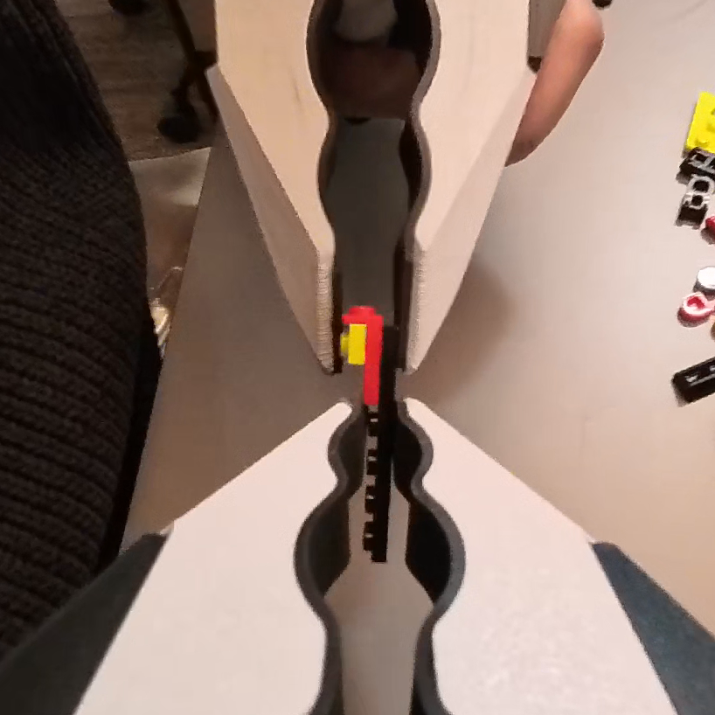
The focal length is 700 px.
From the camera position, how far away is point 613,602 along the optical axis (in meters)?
0.080

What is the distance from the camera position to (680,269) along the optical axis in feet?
0.733

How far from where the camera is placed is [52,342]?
20.4cm

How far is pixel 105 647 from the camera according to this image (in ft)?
0.247

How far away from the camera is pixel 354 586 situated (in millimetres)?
186

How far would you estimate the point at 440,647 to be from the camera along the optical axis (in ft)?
0.243

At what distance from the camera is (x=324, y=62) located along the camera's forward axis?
21.0 centimetres

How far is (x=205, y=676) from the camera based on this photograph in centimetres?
7.1

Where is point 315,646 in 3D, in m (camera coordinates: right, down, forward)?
(-0.004, 0.033, 0.075)

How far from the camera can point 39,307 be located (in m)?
0.206

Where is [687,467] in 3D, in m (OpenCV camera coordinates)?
(0.092, 0.032, 0.190)
